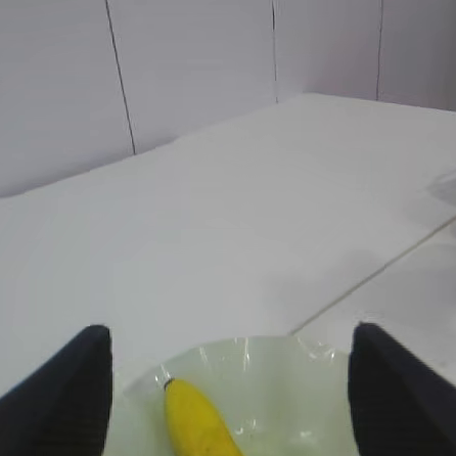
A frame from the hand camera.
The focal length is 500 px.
- If a marble started at the plate at (303, 378) and rolled straight toward the left edge of the photo, would it cross the photo's centre line? Return JSON.
- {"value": "yes"}
- After spinning the image a half circle, would the plate at (303, 378) lie left or right of centre? Return JSON.
- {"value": "left"}
